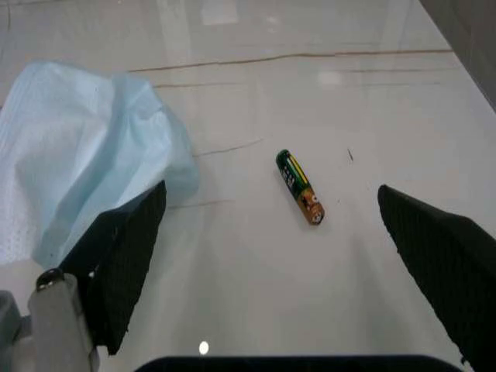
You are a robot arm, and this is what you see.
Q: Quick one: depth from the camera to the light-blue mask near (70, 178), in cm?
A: About 11.4 centimeters
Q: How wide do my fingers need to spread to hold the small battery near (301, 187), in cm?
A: About 1.2 centimeters
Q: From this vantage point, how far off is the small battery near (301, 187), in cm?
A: About 14.7 centimeters
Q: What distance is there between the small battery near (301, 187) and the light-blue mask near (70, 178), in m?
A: About 0.117 meters
